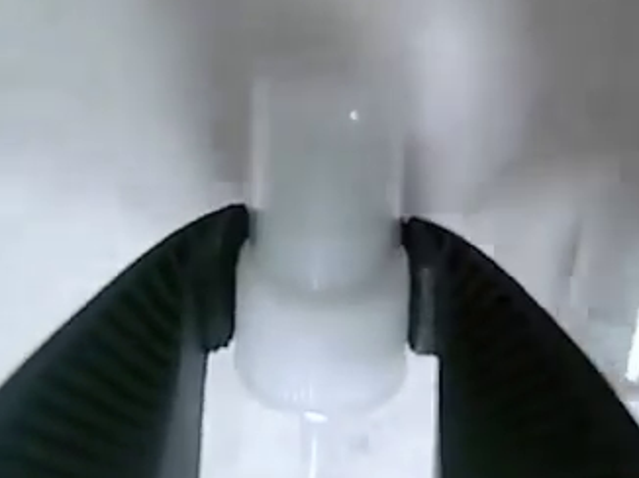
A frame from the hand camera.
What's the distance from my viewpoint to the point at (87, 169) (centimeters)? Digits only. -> 15.3
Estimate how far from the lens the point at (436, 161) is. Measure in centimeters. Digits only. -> 15.3
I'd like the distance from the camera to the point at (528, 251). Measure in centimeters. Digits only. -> 16.2
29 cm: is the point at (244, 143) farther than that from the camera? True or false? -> false
